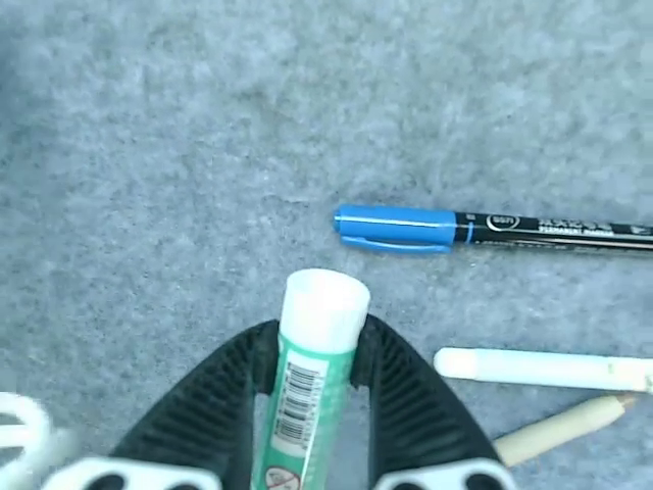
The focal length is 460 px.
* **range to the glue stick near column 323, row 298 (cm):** 11.8
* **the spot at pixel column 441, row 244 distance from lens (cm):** 15.2
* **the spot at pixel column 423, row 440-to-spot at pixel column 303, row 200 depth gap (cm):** 7.6
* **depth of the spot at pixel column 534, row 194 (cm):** 15.4
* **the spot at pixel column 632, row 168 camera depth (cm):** 14.9
